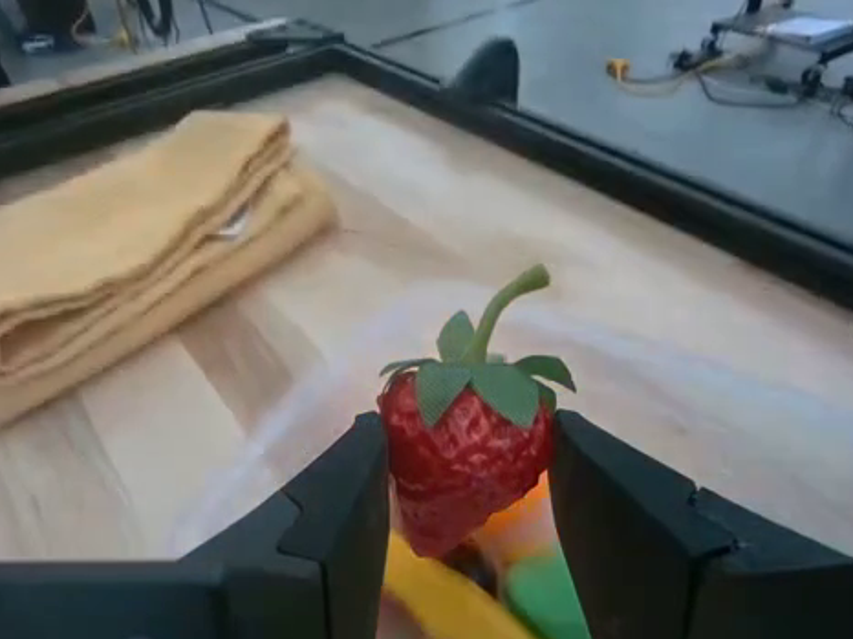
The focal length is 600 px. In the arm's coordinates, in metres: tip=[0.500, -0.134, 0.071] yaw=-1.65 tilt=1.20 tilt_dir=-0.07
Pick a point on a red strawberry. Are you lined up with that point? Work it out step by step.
Red strawberry: pixel (464, 431)
Spot straight below the gripper: (468, 434)
Error right in the image: about -0.002 m
Error up in the image: about -0.006 m
Image right, in the arm's axes = (cos(yaw), sin(yaw)) = (cos(-1.65), sin(-1.65)) = (-0.079, -0.997)
Image up, in the arm's axes = (-sin(yaw), cos(yaw)) = (0.997, -0.079)
Move = error right * image right + error up * image up = -0.002 * (-0.079, -0.997) + (-0.006) * (0.997, -0.079) = (-0.006, 0.002) m
Target = tip + move = (0.500, -0.134) + (-0.006, 0.002) = (0.494, -0.132) m
Length of the move = sqrt((-0.006)^2 + 0.002^2) = 0.006 m
Lined up (within 0.02 m)? 0.006 < 0.02, so yes
